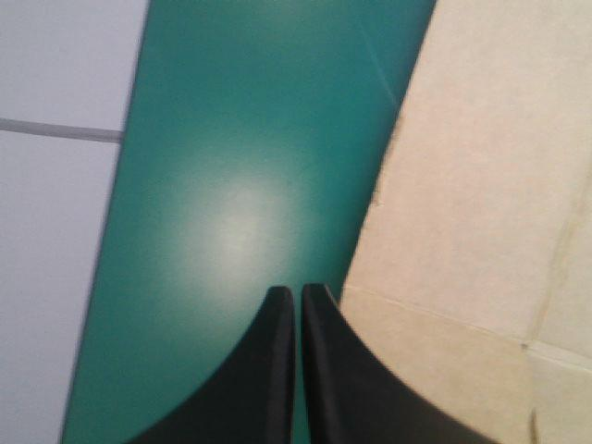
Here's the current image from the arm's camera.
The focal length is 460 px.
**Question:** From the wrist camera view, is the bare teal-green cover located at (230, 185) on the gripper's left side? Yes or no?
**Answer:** Yes.

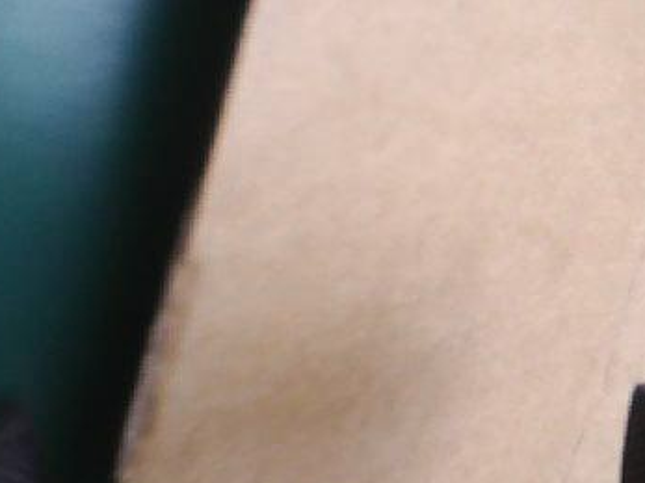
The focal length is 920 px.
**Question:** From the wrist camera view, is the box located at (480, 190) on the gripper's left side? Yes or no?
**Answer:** No.

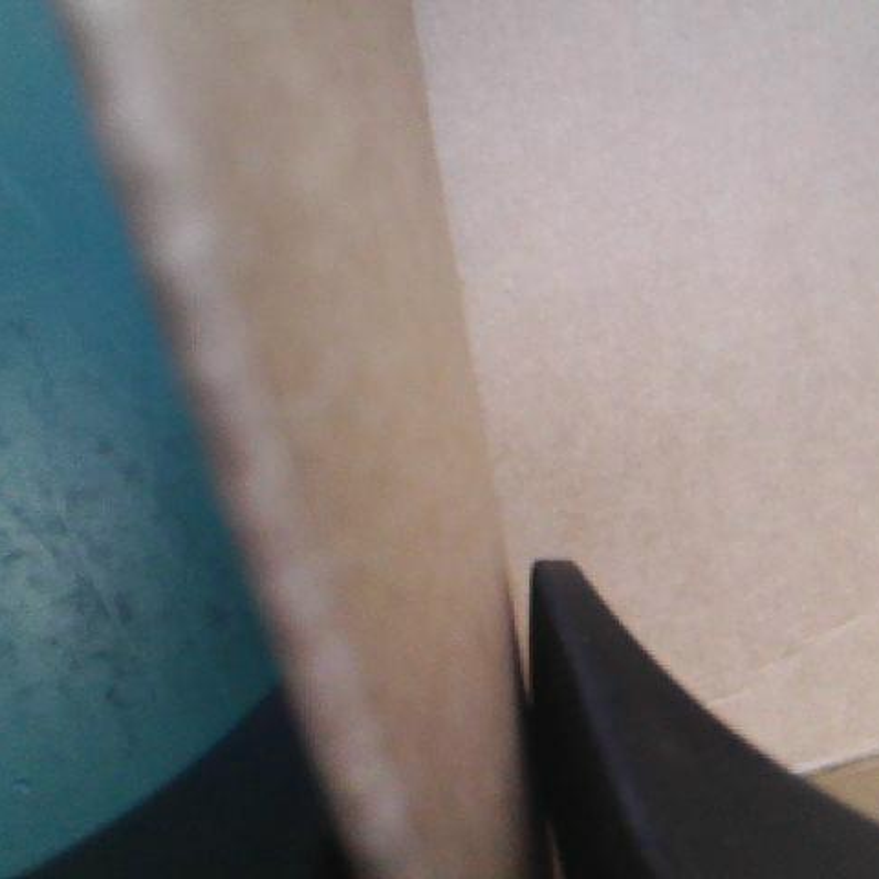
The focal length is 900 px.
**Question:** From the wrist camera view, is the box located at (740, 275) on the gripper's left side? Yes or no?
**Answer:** No.

